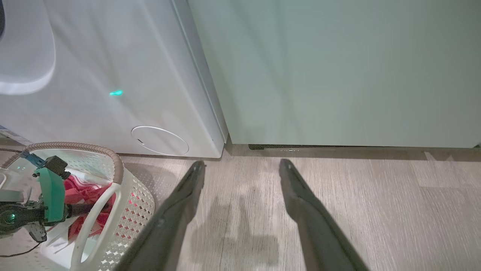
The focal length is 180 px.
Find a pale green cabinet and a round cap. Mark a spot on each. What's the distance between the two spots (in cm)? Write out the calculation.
Pale green cabinet: at (338, 75), depth: about 19.8 cm
Round cap: at (160, 140), depth: about 36.3 cm
Offset in the image plane: about 27.6 cm
Depth offset = 36.3 - 19.8 = 16.5 cm
Straight-line distance = sqrt(offset in the image plane^2 + depth offset^2) = sqrt(27.6^2 + 16.5^2) = 32.2 cm
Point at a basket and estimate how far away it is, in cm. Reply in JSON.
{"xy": [124, 195], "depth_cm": 27.9}
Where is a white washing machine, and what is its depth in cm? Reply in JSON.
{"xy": [112, 56], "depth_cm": 20.4}
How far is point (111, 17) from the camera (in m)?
0.165
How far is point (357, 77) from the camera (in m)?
0.197
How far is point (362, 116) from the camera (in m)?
0.248
